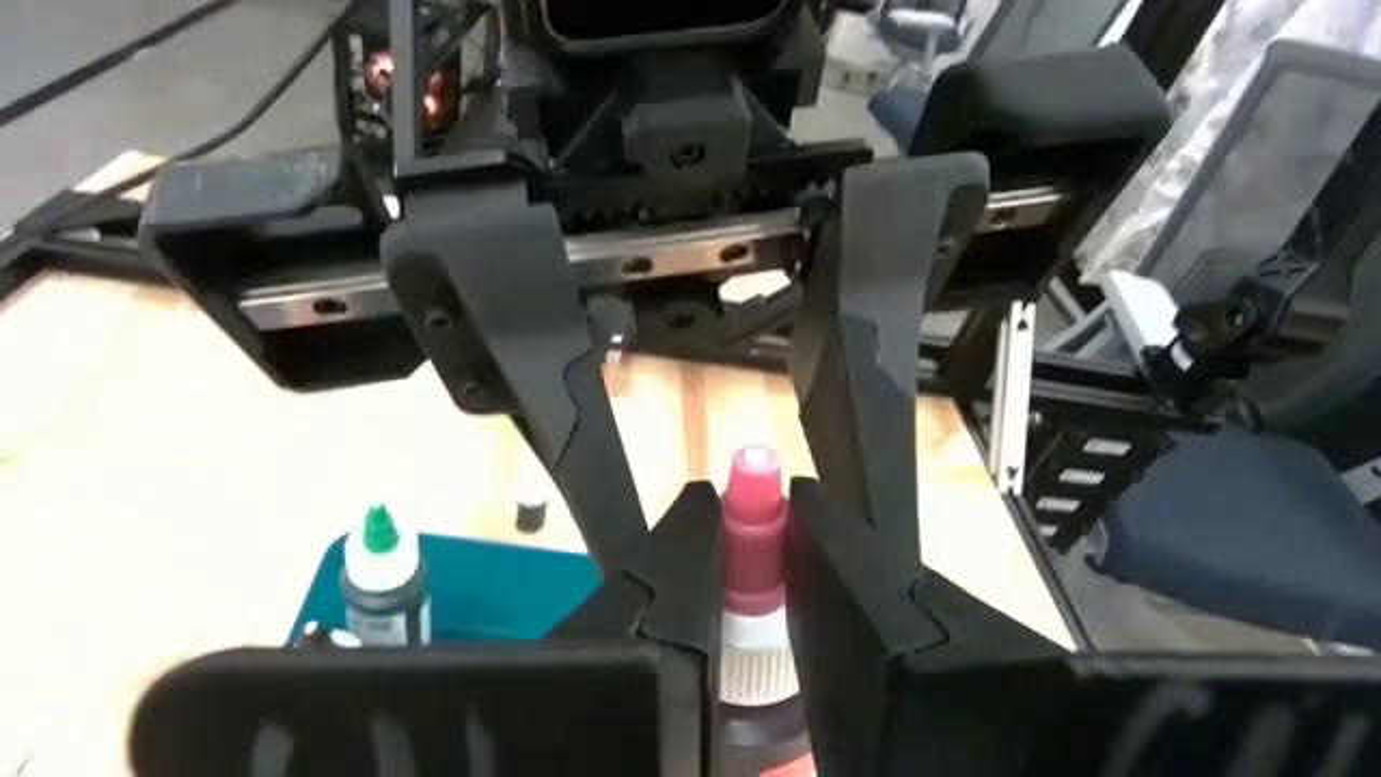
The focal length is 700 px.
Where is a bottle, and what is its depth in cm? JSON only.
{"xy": [385, 570], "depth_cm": 27.8}
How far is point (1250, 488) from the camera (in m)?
1.140
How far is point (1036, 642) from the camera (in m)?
0.061
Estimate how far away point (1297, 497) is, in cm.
114.9
